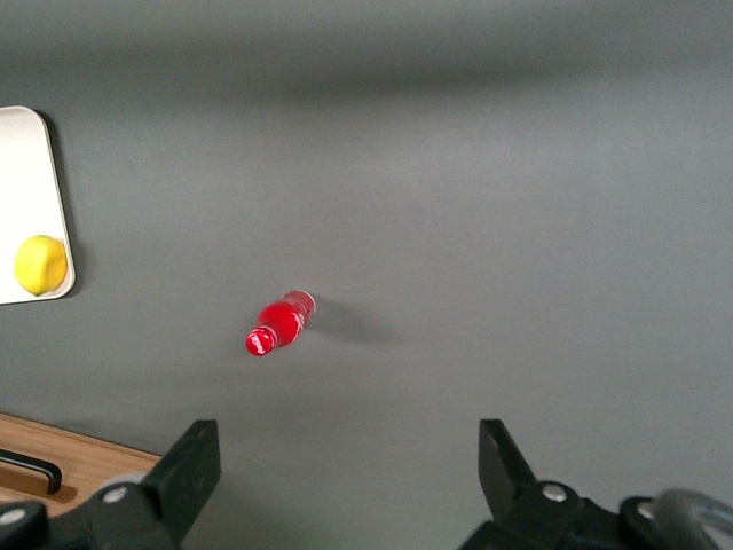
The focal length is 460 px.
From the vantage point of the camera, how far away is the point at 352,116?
602mm

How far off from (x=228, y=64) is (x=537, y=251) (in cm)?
47.9

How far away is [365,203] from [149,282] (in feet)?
1.07

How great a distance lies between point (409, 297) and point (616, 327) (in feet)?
0.95

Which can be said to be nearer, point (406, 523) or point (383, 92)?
point (383, 92)

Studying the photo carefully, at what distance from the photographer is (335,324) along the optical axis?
2.107ft

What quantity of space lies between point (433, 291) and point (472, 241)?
0.09 metres

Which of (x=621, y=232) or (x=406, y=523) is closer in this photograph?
(x=621, y=232)

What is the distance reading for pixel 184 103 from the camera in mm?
607

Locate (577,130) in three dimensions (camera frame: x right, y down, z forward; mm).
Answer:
(265, -184, 593)

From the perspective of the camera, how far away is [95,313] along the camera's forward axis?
2.156 ft

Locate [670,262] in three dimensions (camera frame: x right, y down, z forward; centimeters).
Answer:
(40.1, -1.2, 61.8)

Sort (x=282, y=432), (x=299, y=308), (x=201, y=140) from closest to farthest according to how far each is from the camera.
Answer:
(x=299, y=308)
(x=201, y=140)
(x=282, y=432)

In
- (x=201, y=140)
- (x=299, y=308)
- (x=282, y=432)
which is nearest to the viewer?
(x=299, y=308)

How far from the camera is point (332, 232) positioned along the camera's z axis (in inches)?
24.67

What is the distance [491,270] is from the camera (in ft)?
2.05

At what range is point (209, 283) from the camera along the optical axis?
2.105ft

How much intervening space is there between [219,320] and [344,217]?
23.2cm

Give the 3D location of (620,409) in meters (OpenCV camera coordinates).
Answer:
(0.352, 0.197, 0.653)

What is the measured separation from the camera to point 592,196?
605 mm

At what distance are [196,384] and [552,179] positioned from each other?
577 mm

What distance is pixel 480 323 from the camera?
0.64m

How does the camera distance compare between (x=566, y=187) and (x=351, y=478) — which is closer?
(x=566, y=187)
